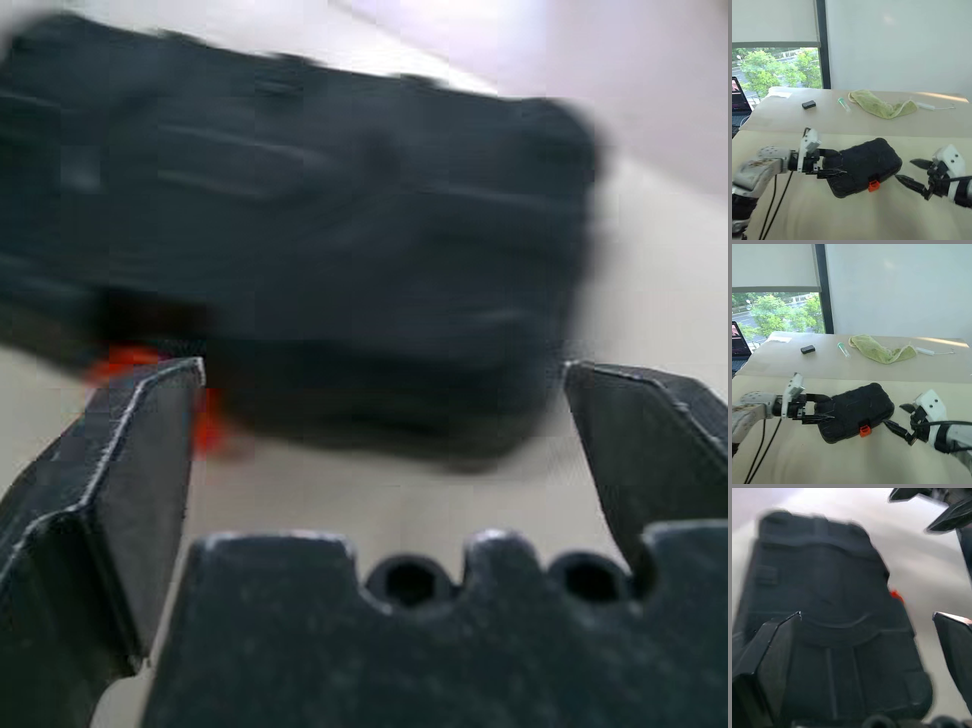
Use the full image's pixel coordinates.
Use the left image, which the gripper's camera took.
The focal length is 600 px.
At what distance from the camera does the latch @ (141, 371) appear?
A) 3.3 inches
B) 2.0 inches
A

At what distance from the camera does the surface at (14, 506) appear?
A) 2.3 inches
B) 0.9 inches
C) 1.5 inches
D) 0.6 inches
A

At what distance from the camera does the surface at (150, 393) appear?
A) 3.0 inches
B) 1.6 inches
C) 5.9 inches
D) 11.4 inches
A

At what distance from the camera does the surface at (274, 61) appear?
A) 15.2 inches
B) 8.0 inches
B

